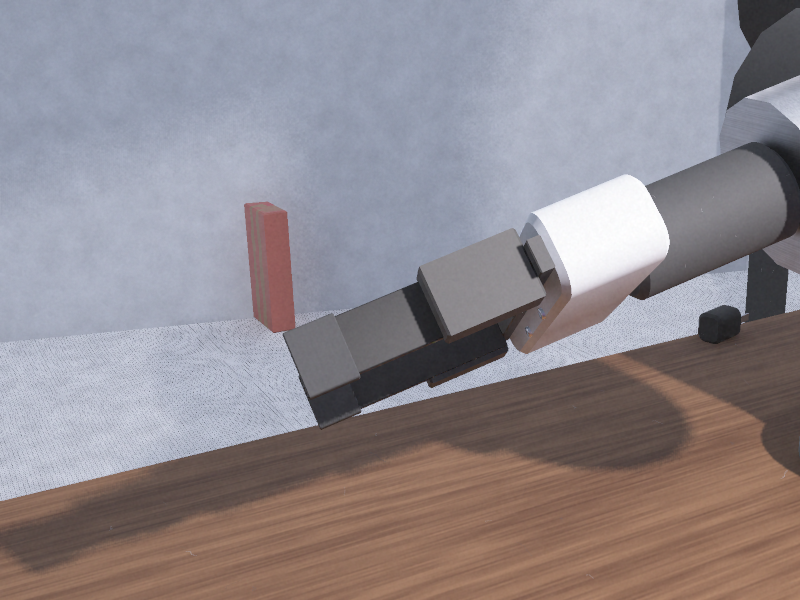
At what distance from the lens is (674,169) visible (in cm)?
306.1

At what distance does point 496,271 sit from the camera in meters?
0.374

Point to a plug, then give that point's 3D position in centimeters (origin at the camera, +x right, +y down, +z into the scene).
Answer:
(720, 324), at (27.2, 2.1, 86.1)

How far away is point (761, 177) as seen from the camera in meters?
0.425

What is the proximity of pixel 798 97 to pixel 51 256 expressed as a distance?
2605 millimetres

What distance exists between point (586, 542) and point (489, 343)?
6.78 inches

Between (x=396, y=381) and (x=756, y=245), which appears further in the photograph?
(x=396, y=381)

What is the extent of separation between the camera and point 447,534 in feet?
1.944

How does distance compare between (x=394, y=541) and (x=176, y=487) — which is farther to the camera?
(x=176, y=487)

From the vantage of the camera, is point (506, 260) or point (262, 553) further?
point (262, 553)

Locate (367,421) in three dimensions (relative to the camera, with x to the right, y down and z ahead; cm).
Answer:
(-2.4, 8.9, 74.7)

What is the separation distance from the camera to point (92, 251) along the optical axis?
109.99 inches

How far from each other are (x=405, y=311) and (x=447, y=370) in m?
0.093

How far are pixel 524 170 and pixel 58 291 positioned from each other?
1367 mm

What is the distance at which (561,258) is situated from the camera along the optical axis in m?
0.370

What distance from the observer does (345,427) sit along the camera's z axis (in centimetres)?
73.8

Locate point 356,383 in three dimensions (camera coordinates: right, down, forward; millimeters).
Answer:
(-20, 38, 465)

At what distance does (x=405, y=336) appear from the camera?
1.242ft
